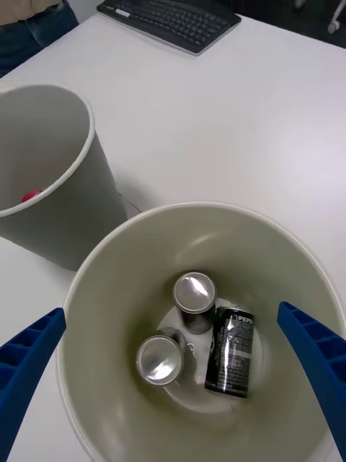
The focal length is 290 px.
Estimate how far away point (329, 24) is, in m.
1.780
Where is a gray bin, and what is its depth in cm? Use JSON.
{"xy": [64, 216], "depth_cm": 32.4}
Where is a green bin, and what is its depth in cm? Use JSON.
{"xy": [130, 267], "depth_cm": 28.9}
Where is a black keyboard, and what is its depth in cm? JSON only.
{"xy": [169, 22], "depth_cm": 74.9}
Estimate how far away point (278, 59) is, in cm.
64.0
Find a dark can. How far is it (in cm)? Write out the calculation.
Pixel: (231, 351)
Edge pixels: (225, 394), (237, 310)
Apparent size = √((237 - 225)² + (394 - 310)²) = 85 px
Physical size ≈ 9.9 cm
Distance from the camera = focal length · physical size / apparent size = 290 · 9.9 / 85 = 33.8 cm
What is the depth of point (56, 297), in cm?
47.0
